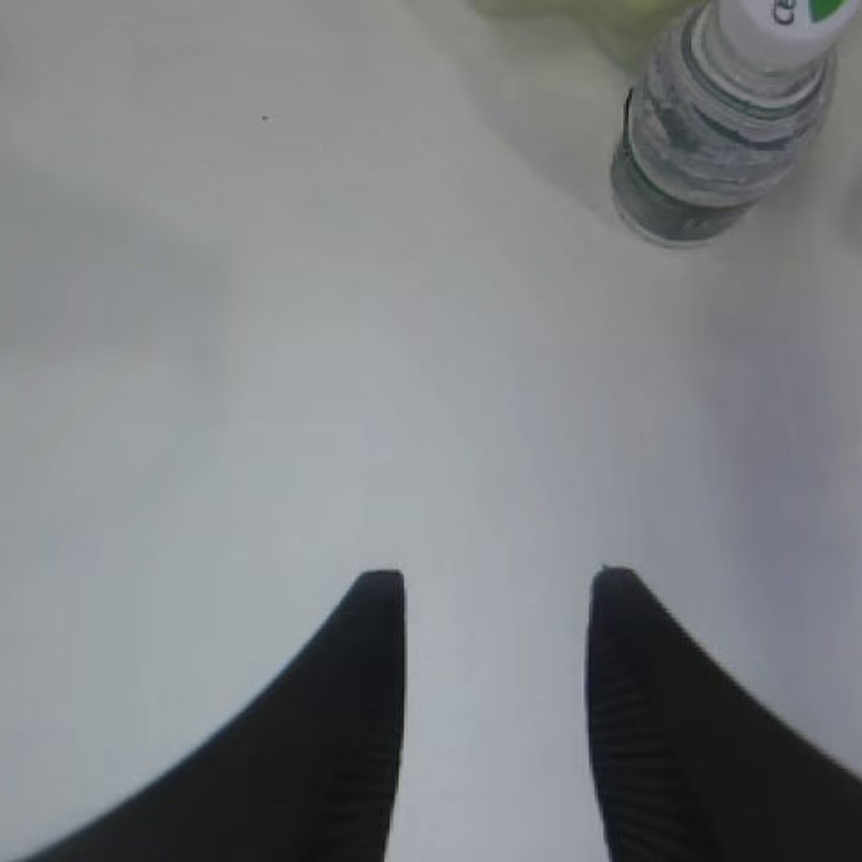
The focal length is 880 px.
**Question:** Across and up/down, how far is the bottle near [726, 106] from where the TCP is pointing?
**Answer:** right by 6.6 cm, up by 6.4 cm

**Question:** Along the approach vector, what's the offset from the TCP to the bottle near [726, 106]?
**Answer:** 16.5 cm

